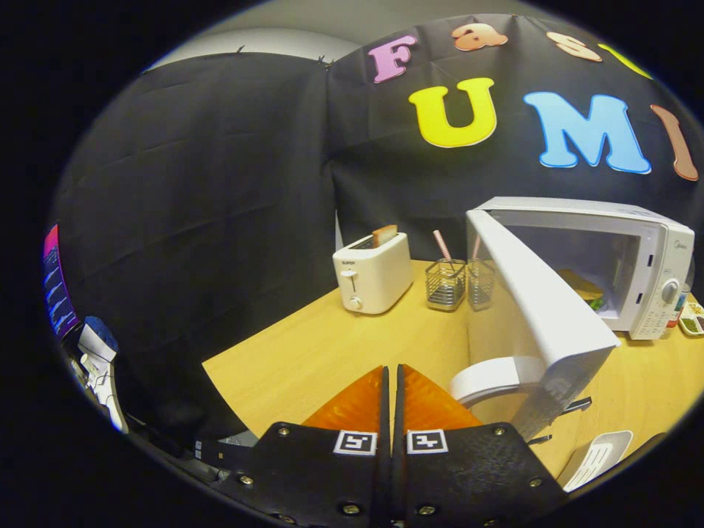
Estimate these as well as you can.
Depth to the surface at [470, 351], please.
approx. 32.8 centimeters

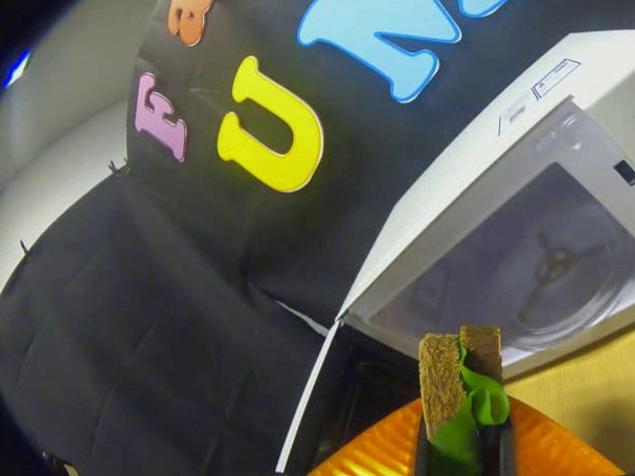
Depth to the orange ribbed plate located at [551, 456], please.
approx. 6.2 centimeters

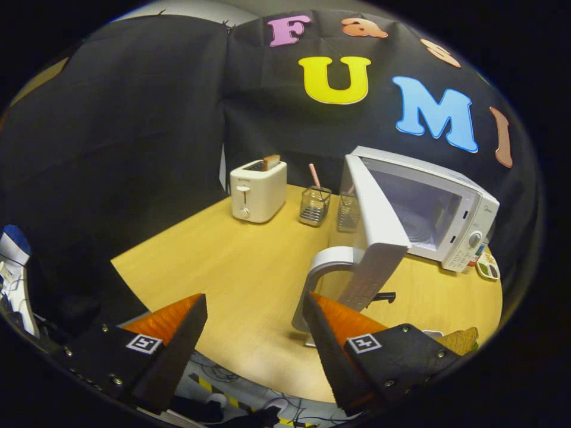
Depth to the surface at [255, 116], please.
approx. 86.6 centimeters

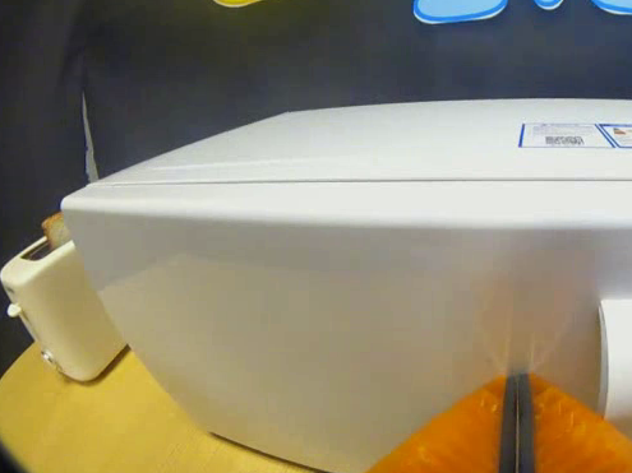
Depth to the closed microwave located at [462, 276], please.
approx. 11.4 centimeters

